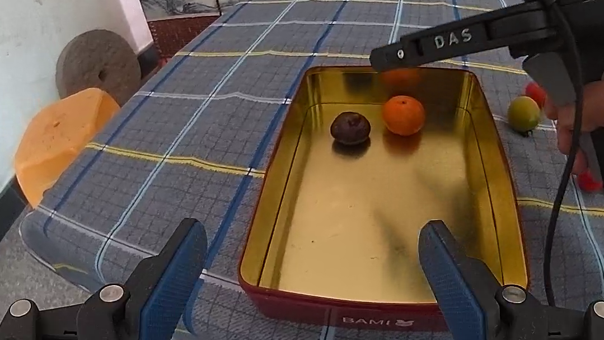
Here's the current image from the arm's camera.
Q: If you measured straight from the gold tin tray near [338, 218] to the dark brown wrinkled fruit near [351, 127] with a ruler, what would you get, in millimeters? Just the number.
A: 89
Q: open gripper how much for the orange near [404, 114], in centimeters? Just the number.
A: 4.1
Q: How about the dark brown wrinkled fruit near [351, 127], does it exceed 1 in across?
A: yes
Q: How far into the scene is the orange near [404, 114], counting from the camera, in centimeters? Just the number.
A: 31.0
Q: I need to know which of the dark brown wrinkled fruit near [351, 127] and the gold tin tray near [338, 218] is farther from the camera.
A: dark brown wrinkled fruit
